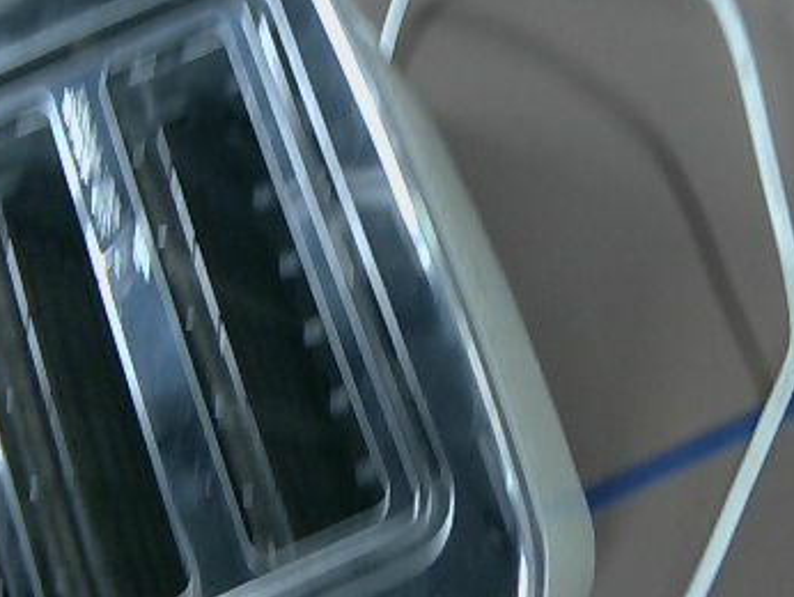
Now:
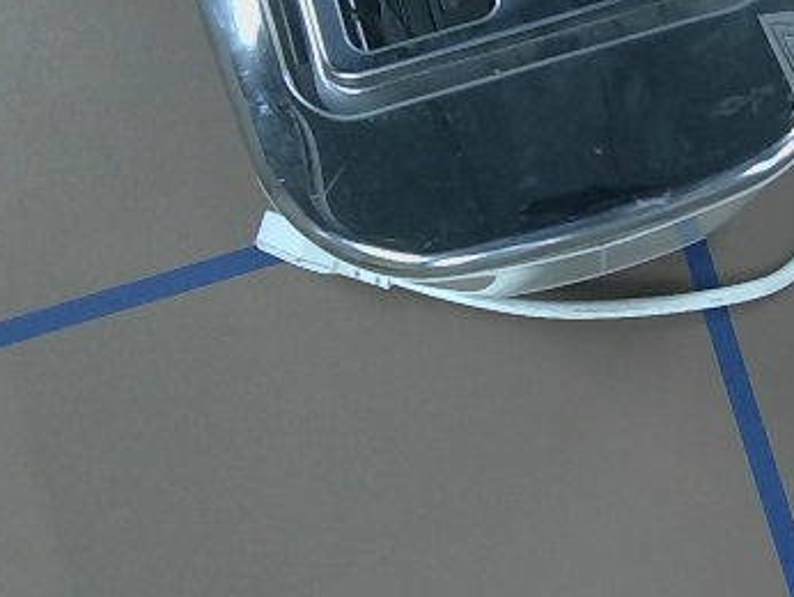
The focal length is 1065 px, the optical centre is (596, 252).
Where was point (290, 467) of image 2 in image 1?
out of view
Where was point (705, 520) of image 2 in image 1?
out of view
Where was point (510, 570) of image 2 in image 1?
out of view
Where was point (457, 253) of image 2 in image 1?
out of view
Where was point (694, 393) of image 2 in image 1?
out of view
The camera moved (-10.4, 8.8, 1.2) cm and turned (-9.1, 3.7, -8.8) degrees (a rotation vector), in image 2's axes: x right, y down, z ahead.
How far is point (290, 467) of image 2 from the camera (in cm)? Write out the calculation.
Match in image 1: out of view, so can't triangulate
Depth by eye: about 42.6 cm
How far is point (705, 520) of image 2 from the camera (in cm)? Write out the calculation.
Match in image 1: out of view, so can't triangulate
Depth by eye: about 42.3 cm
